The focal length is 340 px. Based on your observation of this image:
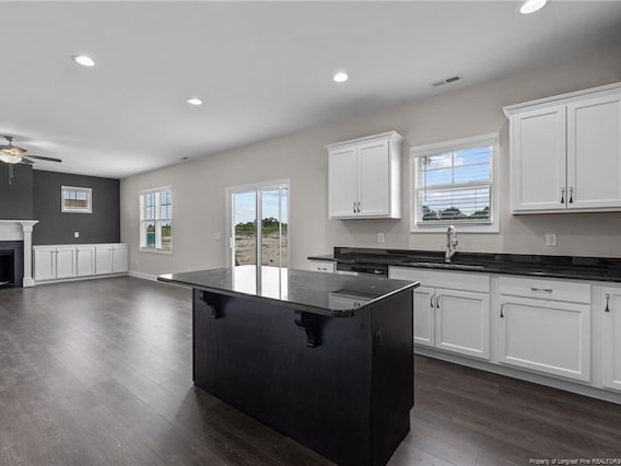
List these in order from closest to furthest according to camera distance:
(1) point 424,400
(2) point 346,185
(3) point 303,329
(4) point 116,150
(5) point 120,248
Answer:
(3) point 303,329 → (1) point 424,400 → (2) point 346,185 → (4) point 116,150 → (5) point 120,248

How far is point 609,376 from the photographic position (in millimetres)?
2472

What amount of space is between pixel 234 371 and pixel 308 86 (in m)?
2.80

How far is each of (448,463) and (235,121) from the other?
4.23 m

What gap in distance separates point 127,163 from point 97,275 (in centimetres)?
309

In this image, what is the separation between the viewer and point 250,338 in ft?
7.35

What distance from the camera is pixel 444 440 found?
6.70 feet

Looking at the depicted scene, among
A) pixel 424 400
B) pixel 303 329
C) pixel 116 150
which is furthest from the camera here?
pixel 116 150

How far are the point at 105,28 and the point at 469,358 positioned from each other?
13.2 feet

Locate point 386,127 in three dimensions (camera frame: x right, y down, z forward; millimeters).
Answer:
(924, -1291, 4166)

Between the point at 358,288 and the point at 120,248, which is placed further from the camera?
the point at 120,248

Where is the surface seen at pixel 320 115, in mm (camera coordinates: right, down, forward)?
(128, -1514, 4352)

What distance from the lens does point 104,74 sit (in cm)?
313

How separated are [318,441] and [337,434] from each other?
155 mm

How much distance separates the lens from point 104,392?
2509 mm

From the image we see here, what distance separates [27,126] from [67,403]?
162 inches

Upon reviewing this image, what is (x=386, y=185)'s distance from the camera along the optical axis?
3.81 meters

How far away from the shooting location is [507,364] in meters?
2.87

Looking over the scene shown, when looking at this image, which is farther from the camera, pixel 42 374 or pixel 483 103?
pixel 483 103

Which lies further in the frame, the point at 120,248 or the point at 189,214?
the point at 120,248

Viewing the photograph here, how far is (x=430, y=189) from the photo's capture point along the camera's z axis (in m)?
3.87

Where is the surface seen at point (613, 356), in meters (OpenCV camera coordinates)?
(2.13, 0.86, 2.46)

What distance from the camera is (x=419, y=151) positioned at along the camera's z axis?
12.7 feet
